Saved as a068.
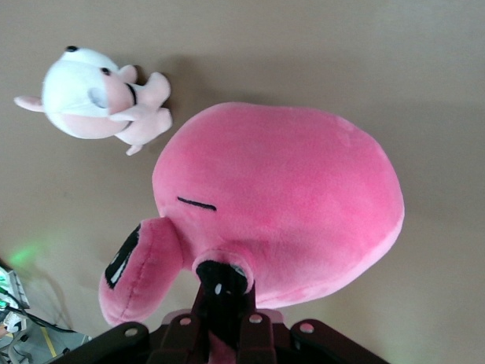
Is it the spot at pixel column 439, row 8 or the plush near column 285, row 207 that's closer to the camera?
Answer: That would be the plush near column 285, row 207.
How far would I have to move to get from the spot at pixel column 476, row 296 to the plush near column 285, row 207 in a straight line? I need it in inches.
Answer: I get 19.7 inches.
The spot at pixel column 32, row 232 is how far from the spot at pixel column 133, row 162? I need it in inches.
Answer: It's about 16.9 inches.
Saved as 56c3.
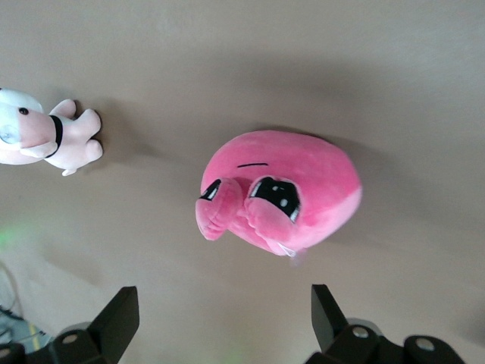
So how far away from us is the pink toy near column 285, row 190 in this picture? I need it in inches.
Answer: 10.0 inches, roughly.
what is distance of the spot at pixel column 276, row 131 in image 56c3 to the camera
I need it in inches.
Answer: Looks like 15.5 inches.
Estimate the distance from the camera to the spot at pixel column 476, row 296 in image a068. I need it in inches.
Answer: I'd estimate 18.6 inches.
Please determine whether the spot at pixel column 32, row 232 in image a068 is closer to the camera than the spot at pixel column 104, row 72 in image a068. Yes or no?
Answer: no
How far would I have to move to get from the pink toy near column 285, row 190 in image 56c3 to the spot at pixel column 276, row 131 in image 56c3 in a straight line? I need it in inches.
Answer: Best guess: 6.2 inches.
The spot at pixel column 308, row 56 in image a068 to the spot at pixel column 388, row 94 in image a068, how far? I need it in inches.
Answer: It's about 4.6 inches.
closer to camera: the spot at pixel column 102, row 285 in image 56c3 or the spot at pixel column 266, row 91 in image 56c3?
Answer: The spot at pixel column 266, row 91 in image 56c3 is closer.
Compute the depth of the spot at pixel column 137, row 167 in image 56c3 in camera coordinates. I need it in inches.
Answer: Approximately 21.0 inches.
